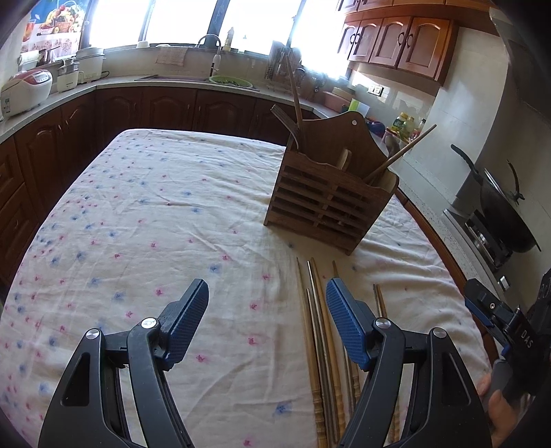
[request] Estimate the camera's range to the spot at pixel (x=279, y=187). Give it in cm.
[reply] about 26.4cm
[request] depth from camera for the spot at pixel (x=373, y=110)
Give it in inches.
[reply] about 51.8in
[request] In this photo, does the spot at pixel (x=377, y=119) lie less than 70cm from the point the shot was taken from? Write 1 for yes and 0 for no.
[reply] 0
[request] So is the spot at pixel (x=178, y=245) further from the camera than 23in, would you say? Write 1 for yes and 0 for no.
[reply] 0
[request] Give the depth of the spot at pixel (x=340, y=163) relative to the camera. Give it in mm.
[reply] about 244mm
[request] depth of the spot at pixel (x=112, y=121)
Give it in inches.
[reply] about 38.3in
